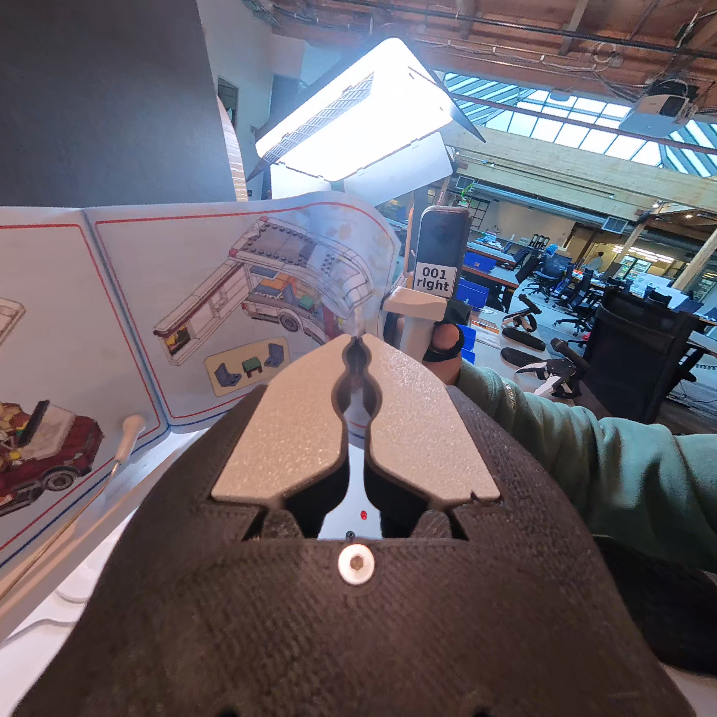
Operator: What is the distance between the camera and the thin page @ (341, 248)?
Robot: Looks like 6.6 inches.
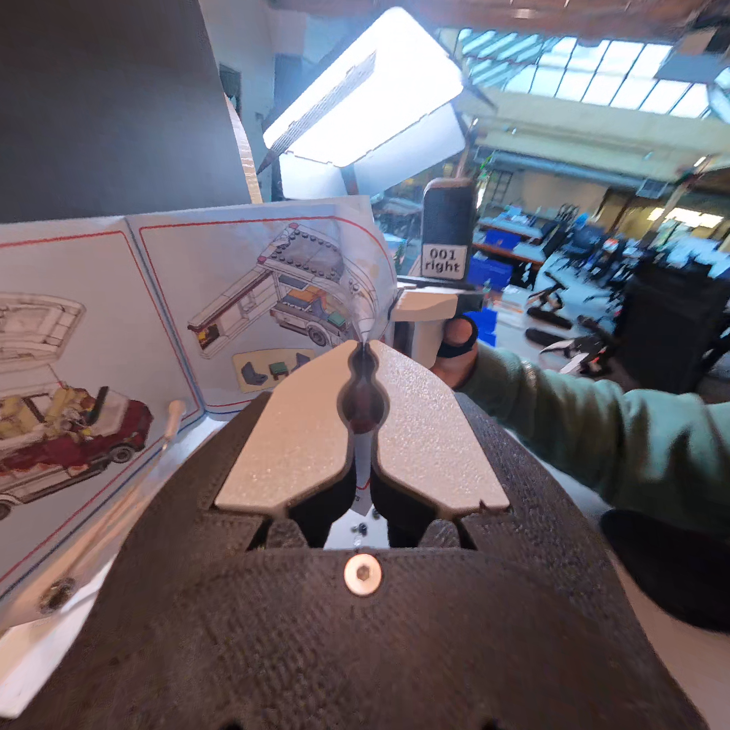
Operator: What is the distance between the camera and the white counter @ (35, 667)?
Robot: Looks like 8.1 inches.
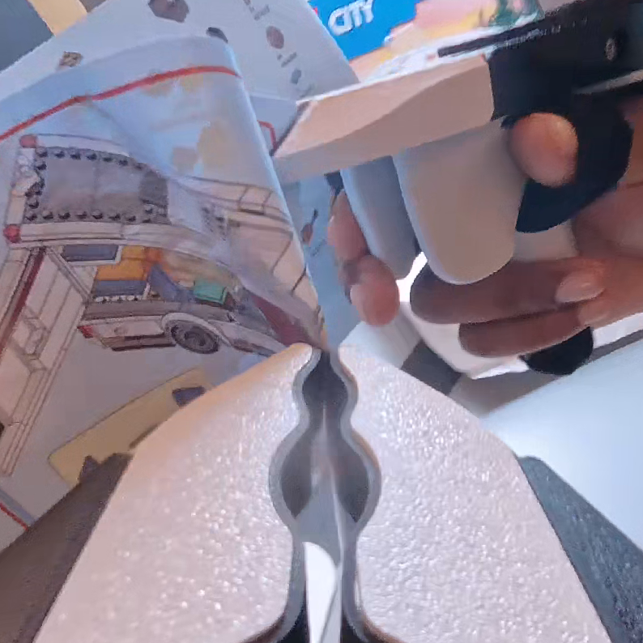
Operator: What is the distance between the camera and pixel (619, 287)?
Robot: Looks like 9.1 inches.
